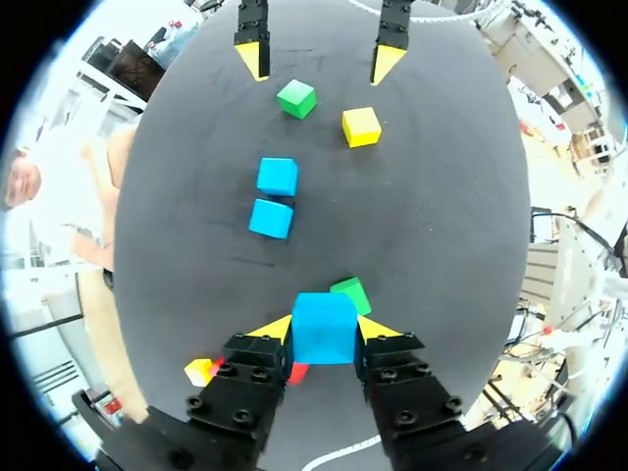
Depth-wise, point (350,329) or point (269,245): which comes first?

Point (350,329)

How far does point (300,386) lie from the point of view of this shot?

211 mm

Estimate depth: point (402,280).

202 mm

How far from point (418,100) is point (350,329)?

267 mm

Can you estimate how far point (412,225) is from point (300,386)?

233 mm

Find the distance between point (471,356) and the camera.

195 mm

